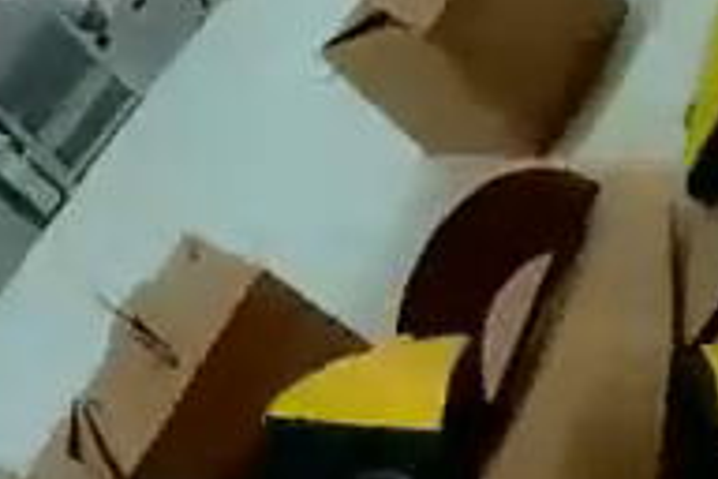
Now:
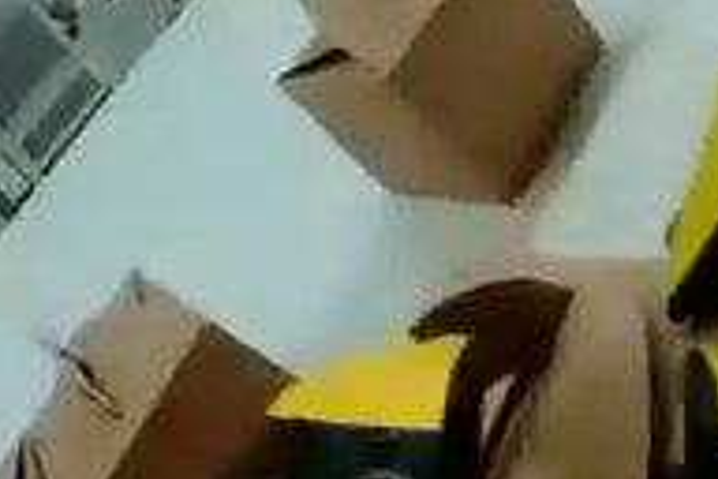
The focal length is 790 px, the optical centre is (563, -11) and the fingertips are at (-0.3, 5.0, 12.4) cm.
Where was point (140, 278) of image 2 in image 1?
[192, 240]
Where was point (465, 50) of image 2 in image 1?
[498, 7]
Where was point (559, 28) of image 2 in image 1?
out of view
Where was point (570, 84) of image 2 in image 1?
[596, 47]
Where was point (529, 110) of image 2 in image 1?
[558, 69]
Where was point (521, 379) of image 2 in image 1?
[556, 257]
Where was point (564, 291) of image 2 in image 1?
[591, 183]
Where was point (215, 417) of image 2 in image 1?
[265, 364]
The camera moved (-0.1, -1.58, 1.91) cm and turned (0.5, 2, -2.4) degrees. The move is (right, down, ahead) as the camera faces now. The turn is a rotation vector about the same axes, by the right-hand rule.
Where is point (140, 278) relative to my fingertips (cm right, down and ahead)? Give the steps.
Same point in image 1: (192, 240)
Lens distortion: too large to triangulate
Estimated depth ≈ 27.1 cm
Right of the camera ≈ -17.1 cm
Down from the camera ≈ 11.7 cm
From the fingertips = (right, down, depth) − fingertips = (-17.1, 11.7, 27.1) − (-0.3, 5.0, 12.4) = (-16.8, 6.7, 14.7) cm
Would closing now pinch that exact spot? no
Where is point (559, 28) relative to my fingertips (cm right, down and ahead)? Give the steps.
Same point in image 1: out of view, so can't triangulate
Estimated depth ≈ 35.3 cm
Right of the camera = (x − centre x) × depth / focal length = (559 − 563) × 35.3 / 790 = -0.2 cm
Down from the camera = (y − centre y) × depth / focal length = (28 − (-11)) × 35.3 / 790 = 1.7 cm
From the fingertips = (right, down, depth) − fingertips = (-0.2, 1.7, 35.3) − (-0.3, 5.0, 12.4) = (0.1, -3.3, 22.9) cm
Would closing now pinch that exact spot? no
